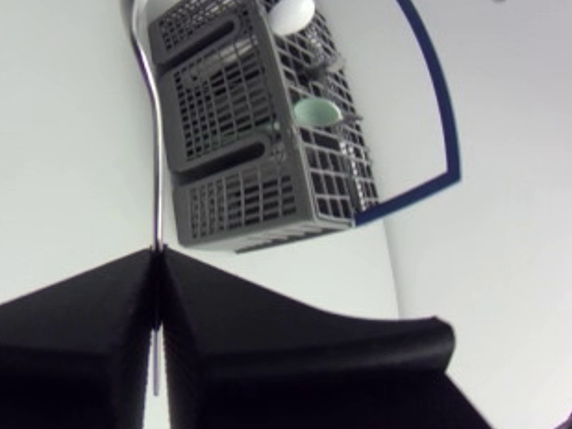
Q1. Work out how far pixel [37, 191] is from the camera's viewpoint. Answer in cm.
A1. about 22.4 cm

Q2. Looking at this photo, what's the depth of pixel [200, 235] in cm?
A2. about 31.3 cm

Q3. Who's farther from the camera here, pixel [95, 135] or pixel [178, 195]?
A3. pixel [178, 195]

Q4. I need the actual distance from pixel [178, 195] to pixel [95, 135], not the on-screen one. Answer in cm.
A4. about 8.2 cm

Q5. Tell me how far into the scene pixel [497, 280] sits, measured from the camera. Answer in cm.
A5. about 71.1 cm

